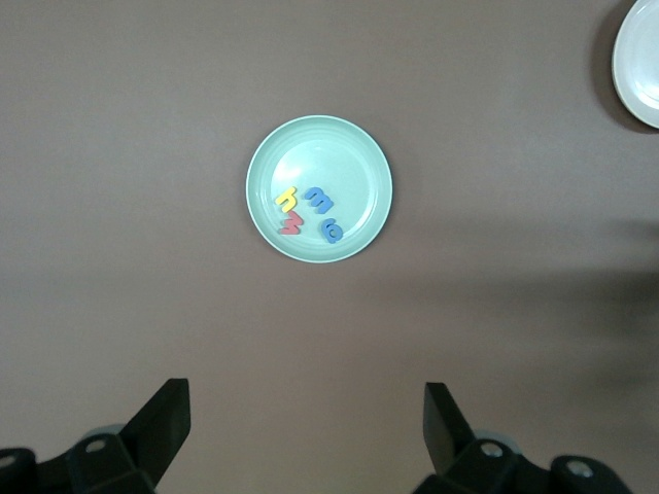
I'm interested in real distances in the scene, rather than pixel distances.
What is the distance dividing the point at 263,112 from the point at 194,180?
137 millimetres

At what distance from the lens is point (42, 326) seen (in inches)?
23.73

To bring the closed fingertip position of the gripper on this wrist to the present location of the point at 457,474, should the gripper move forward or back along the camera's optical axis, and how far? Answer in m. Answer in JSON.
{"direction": "back", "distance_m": 0.069}

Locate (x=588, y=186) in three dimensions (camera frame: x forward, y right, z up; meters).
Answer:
(0.567, 0.366, 0.093)

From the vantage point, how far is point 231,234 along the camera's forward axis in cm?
57.9

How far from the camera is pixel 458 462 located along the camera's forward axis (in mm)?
102

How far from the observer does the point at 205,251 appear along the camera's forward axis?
584 millimetres

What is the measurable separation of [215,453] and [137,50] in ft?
2.006

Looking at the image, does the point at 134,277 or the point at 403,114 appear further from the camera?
the point at 134,277

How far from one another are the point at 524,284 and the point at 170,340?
0.540 m

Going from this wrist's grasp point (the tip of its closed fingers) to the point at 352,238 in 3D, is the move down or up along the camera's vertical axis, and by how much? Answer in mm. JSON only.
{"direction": "up", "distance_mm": 81}

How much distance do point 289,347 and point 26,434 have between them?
17.65 inches

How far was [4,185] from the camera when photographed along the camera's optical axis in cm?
56.8

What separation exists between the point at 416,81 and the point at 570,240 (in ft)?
1.052

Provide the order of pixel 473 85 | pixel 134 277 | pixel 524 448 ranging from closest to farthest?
1. pixel 473 85
2. pixel 134 277
3. pixel 524 448

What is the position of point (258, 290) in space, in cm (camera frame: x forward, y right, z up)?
(59.3, -11.0, -5.8)

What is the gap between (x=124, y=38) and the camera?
537 millimetres

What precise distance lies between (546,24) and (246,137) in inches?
17.10

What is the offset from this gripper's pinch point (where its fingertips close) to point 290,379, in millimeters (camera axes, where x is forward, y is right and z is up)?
(452, -54, -136)

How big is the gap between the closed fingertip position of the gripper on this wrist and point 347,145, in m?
0.441

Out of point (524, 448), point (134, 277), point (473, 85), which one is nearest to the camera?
point (473, 85)

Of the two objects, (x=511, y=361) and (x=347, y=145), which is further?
(x=511, y=361)

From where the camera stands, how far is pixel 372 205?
0.562 m

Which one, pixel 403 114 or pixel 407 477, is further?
pixel 407 477

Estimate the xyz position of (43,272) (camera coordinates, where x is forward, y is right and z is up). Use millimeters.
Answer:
(589, -430, -31)

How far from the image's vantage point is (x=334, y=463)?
0.641m

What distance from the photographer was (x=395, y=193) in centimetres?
56.9
